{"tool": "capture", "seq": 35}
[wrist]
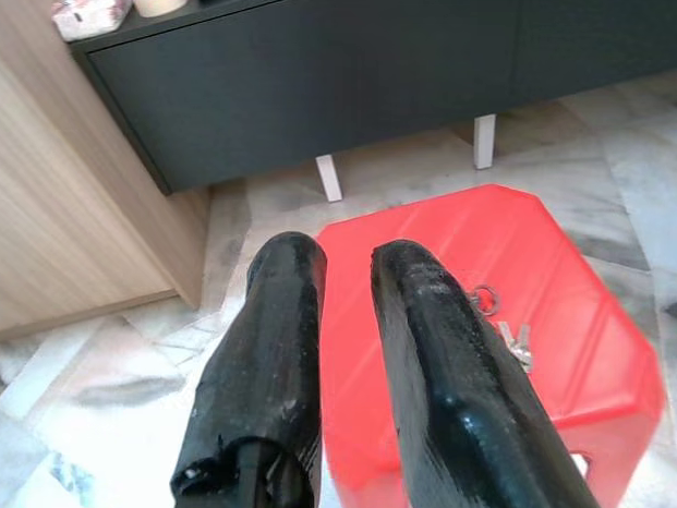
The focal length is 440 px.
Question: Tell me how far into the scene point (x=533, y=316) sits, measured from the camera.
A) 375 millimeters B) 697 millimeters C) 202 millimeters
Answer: A

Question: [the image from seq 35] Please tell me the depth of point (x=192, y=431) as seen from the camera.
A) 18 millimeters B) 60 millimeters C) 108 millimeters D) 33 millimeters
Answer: B

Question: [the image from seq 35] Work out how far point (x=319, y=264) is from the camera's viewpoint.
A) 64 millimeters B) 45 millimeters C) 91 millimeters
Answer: C

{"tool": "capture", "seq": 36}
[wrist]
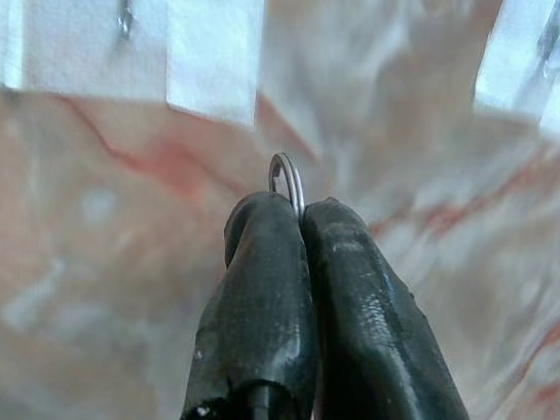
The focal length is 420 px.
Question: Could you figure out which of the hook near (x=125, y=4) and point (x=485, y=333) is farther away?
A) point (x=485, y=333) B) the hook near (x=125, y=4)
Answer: A

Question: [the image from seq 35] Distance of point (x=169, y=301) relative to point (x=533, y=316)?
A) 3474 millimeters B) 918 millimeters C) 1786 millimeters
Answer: B

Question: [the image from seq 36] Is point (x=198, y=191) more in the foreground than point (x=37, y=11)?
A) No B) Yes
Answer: A

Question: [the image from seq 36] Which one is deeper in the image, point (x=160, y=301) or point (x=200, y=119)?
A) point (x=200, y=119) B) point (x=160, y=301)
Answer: B

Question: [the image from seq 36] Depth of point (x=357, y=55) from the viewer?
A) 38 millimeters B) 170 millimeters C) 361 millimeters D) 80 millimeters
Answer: B

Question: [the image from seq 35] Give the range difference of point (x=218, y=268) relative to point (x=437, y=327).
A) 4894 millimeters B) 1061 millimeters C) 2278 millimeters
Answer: B

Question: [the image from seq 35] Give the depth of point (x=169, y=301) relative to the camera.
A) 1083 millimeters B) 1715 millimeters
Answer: A

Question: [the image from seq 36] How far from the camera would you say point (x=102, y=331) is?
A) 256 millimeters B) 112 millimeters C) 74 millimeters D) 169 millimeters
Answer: D

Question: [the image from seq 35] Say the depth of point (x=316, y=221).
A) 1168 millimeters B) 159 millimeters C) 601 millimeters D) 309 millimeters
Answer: A

